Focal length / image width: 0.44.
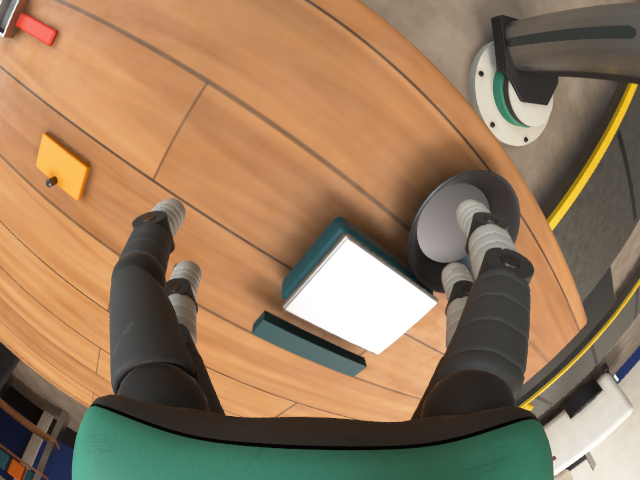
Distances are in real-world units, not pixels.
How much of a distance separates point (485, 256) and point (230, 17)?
0.257 m

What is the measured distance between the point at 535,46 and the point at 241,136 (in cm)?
98.8

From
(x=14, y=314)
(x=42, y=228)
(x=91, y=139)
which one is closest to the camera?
(x=91, y=139)

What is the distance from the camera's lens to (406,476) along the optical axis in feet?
0.075

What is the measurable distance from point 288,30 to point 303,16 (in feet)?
0.061

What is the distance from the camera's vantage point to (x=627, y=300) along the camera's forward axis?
1.500 metres

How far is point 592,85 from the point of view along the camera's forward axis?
85.1cm

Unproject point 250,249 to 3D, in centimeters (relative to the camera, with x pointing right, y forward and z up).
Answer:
(-7.1, 28.2, -1.0)

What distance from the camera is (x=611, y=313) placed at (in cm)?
162.5

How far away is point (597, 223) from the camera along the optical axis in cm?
106.4

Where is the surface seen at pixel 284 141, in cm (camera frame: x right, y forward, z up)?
(-3.1, 23.6, 8.7)

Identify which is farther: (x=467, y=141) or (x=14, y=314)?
(x=14, y=314)

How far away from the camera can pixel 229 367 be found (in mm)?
365

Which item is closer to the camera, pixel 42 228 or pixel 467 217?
pixel 467 217

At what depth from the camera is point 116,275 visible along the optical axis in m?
0.067

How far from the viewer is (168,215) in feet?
0.364

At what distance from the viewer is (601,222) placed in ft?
3.494

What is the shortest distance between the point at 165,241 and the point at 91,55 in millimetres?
264

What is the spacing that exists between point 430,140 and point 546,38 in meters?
0.829

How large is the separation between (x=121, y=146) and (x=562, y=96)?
1.688 m

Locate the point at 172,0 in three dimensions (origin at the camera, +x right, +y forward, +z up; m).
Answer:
(-0.134, 0.163, 0.217)

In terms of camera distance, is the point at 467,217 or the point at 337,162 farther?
the point at 337,162

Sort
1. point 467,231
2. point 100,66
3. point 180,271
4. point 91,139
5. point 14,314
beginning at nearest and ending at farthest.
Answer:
point 467,231
point 180,271
point 100,66
point 91,139
point 14,314
